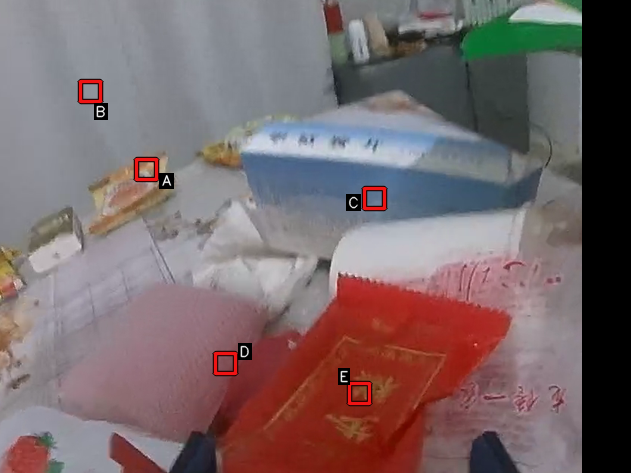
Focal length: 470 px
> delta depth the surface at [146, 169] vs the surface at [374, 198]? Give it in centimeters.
26.1
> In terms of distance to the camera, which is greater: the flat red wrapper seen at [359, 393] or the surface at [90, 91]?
surface at [90, 91]
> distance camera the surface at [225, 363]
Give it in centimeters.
20.2
